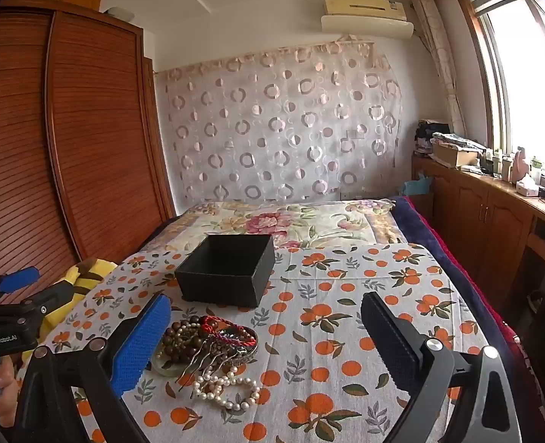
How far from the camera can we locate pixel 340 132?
6.539ft

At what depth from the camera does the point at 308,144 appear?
2.083 meters

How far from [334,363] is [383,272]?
7.66 inches

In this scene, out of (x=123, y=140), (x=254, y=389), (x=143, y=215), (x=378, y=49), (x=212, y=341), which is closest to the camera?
(x=254, y=389)

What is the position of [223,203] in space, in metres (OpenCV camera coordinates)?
(-0.345, -0.128, 1.641)

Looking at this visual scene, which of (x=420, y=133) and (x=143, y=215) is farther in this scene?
(x=420, y=133)

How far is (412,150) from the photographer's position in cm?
192.7

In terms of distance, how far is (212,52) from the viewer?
6.085ft

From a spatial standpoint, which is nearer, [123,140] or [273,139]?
[123,140]

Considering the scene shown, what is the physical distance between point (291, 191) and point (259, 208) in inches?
31.57

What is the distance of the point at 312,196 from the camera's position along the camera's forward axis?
2264 mm

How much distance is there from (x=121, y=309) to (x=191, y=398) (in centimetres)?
23.0

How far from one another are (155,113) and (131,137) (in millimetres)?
1197

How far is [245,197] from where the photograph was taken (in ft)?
7.724

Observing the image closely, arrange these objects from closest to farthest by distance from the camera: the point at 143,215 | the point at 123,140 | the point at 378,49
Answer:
the point at 123,140
the point at 143,215
the point at 378,49

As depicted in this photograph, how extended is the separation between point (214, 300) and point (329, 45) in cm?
230.0

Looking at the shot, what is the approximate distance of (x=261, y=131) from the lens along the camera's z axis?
2094 millimetres

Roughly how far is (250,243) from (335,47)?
2.176 meters

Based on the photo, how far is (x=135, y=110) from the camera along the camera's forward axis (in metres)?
1.118

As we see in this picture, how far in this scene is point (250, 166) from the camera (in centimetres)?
223.1

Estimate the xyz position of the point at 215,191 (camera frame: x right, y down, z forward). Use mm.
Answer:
(-589, -310, 2371)

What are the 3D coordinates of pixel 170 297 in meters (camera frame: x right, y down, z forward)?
(-0.174, 0.129, 0.356)
